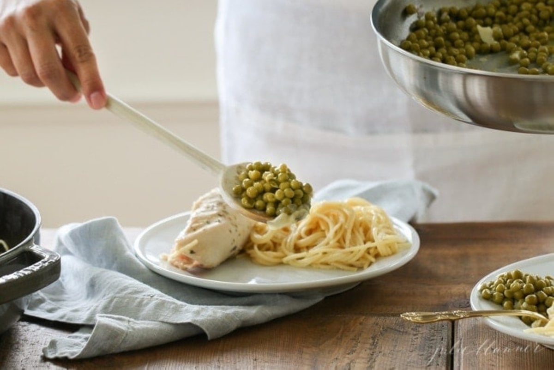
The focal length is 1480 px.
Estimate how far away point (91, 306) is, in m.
1.357
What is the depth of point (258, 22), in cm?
182.8
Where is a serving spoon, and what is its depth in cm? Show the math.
Location: (186, 150)
Endpoints: (68, 71), (272, 219)
Apparent size = sqrt((272 - 68)**2 + (219 - 71)**2) = 252 px
True size ~ 24.3 cm
Distance = focal length * true size / apparent size = 1480 * 24.3 / 252 = 142.7 cm
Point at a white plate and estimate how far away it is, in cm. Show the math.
Location: (260, 274)
Endpoints: (136, 254), (411, 258)
Apparent size = sqrt((411 - 136)**2 + (258 - 254)**2) = 275 px
True size ~ 26.2 cm
Distance = focal length * true size / apparent size = 1480 * 26.2 / 275 = 141.0 cm
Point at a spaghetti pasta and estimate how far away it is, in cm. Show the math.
Location: (328, 238)
Endpoints: (244, 247), (394, 230)
Apparent size = sqrt((394 - 244)**2 + (247 - 230)**2) = 151 px
True size ~ 14.9 cm
Distance = focal length * true size / apparent size = 1480 * 14.9 / 151 = 146.0 cm
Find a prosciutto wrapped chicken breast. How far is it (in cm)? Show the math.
Location: (210, 233)
Endpoints: (174, 266), (235, 210)
Apparent size = sqrt((235 - 174)**2 + (266 - 210)**2) = 83 px
True size ~ 8.0 cm
Distance = focal length * true size / apparent size = 1480 * 8.0 / 83 = 142.7 cm
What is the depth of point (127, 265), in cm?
143.8
